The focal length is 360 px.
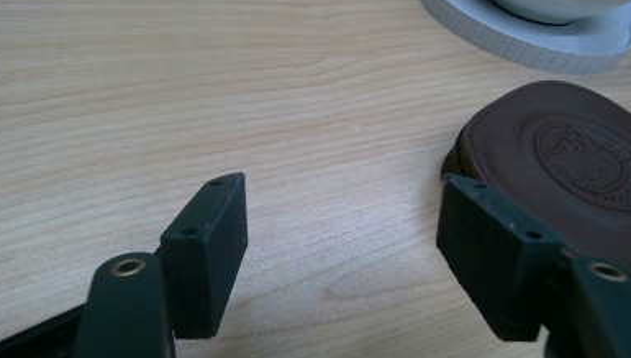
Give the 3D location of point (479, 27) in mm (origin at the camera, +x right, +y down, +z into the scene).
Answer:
(113, -105, 247)

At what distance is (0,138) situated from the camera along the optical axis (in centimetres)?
14.1

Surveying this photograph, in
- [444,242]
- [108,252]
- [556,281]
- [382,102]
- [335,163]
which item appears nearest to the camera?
[556,281]

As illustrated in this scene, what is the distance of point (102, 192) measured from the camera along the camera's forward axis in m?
0.14

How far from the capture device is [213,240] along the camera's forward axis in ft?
0.24

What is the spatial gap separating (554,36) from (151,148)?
273 mm

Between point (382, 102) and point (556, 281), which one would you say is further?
point (382, 102)

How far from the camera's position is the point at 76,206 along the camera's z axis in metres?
0.13

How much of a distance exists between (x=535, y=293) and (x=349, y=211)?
8.5 centimetres

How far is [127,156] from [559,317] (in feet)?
0.50

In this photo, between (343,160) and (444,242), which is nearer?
(444,242)

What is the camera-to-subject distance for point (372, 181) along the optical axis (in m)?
0.16

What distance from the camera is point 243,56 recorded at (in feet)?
0.66

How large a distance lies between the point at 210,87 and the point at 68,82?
6.6cm

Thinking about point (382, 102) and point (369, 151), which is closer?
point (369, 151)

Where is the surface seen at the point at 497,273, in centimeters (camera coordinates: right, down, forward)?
(3.8, 2.0, 7.5)

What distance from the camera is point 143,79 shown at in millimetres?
176

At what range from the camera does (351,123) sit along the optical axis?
0.598ft

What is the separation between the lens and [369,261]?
0.448 ft

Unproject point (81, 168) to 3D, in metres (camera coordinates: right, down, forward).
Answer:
(-0.094, -0.004, 0.140)

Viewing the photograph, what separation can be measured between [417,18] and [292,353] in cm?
24.6

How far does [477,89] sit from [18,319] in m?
0.24

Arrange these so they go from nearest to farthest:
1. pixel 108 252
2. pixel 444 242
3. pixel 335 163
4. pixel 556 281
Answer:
pixel 556 281
pixel 444 242
pixel 108 252
pixel 335 163
